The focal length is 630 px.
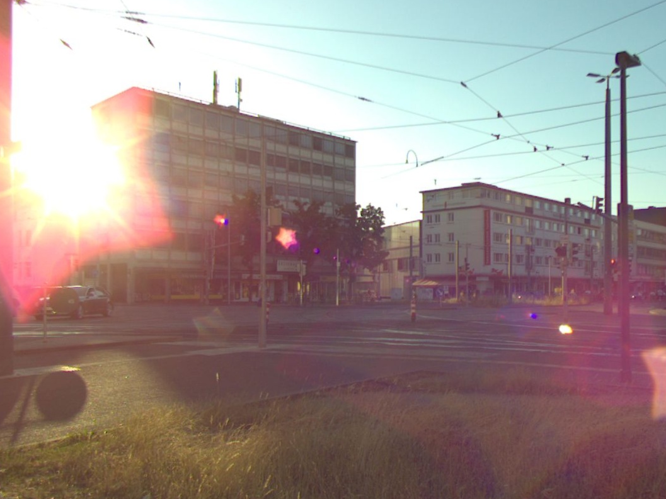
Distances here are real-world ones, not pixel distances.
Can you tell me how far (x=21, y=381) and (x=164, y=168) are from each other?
54125 mm

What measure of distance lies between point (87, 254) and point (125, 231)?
860cm

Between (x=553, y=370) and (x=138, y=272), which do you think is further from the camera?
(x=138, y=272)

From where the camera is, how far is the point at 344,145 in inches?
3099

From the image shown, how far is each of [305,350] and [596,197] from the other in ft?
73.8

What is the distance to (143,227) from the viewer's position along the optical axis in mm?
59839

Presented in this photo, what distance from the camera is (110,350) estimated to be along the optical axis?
13690 mm

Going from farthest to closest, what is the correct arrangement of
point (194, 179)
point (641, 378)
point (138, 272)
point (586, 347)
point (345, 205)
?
1. point (345, 205)
2. point (194, 179)
3. point (138, 272)
4. point (586, 347)
5. point (641, 378)

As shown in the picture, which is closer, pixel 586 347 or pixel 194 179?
pixel 586 347

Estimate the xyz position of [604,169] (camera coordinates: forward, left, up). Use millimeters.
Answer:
(37061, -16394, 4703)

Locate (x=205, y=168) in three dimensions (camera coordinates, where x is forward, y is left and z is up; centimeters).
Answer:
(6479, 1281, 798)

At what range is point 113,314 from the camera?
3032 cm

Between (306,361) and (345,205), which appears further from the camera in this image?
(345,205)

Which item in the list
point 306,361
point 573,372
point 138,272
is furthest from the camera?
point 138,272

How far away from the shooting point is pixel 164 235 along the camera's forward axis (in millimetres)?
61197

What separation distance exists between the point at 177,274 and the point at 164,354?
48.1m

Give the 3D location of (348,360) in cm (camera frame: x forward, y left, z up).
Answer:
(1153, -28, -198)

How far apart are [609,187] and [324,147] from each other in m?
44.0

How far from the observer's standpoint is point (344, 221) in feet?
236

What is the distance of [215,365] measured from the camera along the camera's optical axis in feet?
35.7

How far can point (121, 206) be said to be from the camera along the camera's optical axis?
60562 mm

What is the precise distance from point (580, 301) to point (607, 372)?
175 feet

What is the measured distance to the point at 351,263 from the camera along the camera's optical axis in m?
69.4
